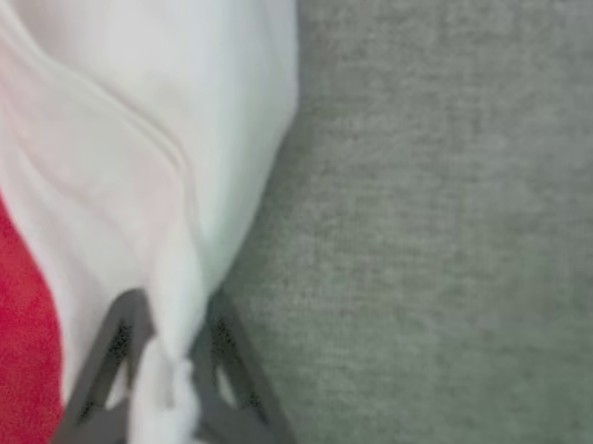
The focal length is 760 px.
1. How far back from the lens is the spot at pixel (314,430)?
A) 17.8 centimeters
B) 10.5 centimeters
B
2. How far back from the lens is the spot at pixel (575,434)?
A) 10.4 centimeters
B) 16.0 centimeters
A
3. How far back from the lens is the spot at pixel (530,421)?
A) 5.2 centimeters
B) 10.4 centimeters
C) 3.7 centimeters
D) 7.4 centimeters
B
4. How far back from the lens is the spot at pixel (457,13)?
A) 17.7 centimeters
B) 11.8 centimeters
B
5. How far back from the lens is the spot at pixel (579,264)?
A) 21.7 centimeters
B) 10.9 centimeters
B
